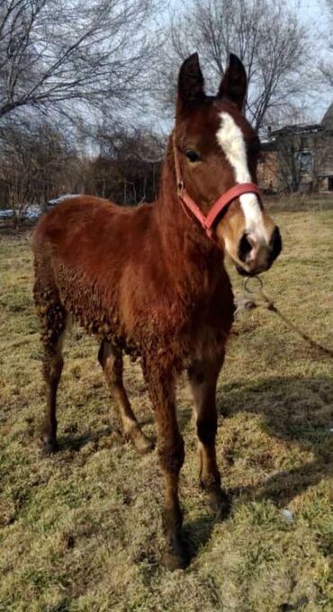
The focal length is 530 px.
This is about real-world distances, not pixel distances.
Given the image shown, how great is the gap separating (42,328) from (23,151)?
13.7 m

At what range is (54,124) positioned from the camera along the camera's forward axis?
16.5 metres

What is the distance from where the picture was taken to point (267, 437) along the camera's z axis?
145 inches

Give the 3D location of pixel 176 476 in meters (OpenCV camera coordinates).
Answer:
(0.05, 0.90, 2.78)

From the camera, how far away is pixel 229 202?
205 centimetres

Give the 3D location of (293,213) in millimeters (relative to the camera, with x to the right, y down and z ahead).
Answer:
(4487, -3250, 18531)

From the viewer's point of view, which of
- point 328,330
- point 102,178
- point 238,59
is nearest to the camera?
point 238,59

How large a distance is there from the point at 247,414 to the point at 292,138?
29.9 meters

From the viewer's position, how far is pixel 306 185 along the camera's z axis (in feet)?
104

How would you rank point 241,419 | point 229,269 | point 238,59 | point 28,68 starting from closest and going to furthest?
point 238,59 → point 241,419 → point 229,269 → point 28,68

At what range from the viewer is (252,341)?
5.63 meters

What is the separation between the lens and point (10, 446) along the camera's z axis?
382cm

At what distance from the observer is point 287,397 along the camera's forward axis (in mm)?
4277

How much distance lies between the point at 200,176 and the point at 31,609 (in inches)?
81.9

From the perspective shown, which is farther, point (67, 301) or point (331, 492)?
point (67, 301)

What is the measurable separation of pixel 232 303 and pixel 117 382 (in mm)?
1439

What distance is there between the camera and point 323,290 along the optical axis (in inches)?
297

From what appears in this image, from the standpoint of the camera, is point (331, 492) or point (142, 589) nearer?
point (142, 589)

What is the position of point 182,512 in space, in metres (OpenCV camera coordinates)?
(0.09, 1.13, 2.87)

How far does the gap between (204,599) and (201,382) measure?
108 centimetres

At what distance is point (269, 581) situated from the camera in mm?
2477

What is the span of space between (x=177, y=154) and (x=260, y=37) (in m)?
34.8

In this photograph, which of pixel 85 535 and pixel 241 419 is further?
pixel 241 419
